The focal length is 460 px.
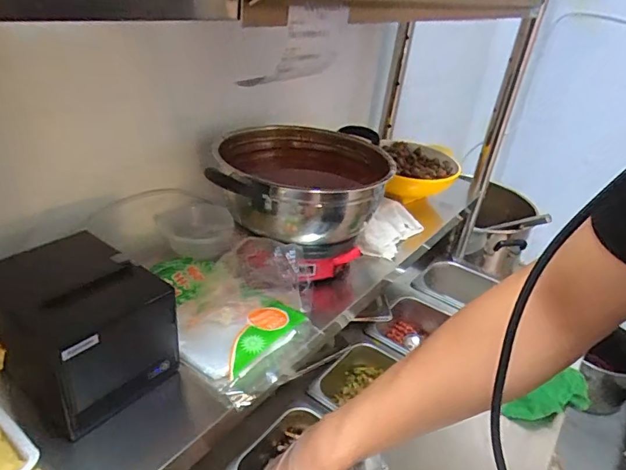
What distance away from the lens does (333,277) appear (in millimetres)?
678

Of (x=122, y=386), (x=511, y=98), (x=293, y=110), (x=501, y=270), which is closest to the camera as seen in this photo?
(x=122, y=386)

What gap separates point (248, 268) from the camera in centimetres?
55.9

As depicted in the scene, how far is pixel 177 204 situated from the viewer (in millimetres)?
719

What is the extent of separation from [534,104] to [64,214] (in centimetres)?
176.0

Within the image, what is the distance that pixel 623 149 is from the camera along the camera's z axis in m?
1.95

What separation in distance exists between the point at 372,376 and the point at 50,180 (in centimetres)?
61.2

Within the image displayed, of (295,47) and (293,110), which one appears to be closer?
(295,47)

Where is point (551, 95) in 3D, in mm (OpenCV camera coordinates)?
(919, -539, 1785)

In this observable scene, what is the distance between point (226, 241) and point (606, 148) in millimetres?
1896

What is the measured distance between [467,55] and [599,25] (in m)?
0.58

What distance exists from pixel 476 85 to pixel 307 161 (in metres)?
1.14

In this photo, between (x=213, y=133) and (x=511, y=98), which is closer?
(x=213, y=133)

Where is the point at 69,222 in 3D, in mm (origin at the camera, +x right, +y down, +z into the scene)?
(-306, -16, 582)

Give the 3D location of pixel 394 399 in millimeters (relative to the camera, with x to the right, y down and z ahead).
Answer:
(71, 143, 402)

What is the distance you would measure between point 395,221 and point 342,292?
19.7 centimetres

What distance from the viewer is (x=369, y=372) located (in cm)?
85.3

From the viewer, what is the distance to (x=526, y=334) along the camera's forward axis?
384 millimetres

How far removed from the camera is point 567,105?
183.8 cm

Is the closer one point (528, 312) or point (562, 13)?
point (528, 312)

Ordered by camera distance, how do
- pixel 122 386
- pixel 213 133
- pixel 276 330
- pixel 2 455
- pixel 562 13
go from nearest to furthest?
1. pixel 2 455
2. pixel 122 386
3. pixel 276 330
4. pixel 213 133
5. pixel 562 13

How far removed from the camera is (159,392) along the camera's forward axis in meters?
0.49

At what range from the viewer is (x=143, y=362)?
46.2 cm
